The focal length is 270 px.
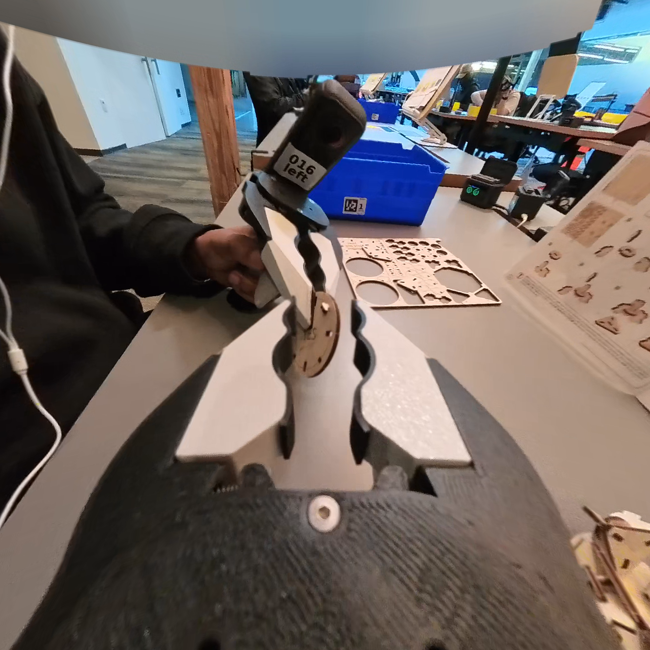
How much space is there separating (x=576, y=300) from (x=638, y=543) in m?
0.233

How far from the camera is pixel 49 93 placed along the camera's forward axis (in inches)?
109.02

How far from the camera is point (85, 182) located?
309mm

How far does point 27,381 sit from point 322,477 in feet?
0.659

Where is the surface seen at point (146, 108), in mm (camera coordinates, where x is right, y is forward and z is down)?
(-2488, 3799, -3016)

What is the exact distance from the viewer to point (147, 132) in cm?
385.1

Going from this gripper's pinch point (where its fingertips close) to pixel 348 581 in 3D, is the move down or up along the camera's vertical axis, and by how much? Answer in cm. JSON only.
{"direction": "down", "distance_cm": 5.4}

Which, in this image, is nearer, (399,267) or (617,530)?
(617,530)

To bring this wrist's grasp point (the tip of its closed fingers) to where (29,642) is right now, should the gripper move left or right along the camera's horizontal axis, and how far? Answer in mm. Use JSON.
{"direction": "left", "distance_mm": 43}

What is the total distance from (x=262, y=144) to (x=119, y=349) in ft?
2.593

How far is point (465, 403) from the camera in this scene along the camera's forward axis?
0.251 feet

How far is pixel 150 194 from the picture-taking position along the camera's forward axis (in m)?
2.476

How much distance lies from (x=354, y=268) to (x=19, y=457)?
35.1cm

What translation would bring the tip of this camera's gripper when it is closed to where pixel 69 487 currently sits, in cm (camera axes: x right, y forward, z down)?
(-15.1, 0.9, 11.1)

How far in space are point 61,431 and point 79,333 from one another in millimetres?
81

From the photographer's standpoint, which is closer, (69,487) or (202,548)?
(202,548)

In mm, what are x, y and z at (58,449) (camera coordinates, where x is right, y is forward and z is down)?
(-172, 176, 80)

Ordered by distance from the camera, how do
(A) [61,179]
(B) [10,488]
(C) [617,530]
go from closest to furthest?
(C) [617,530], (B) [10,488], (A) [61,179]

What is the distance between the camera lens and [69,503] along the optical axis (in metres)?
0.156

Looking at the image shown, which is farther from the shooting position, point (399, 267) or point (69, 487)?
point (399, 267)

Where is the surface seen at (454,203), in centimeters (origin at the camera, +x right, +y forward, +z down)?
(30.3, 63.9, -28.4)

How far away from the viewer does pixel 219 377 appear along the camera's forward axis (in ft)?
0.276

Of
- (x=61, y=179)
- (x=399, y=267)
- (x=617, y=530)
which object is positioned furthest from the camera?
(x=399, y=267)

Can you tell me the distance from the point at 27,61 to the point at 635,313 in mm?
4616

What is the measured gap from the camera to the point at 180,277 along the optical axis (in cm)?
30.2

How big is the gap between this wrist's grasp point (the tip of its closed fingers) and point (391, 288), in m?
0.217

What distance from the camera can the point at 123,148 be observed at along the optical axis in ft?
11.748
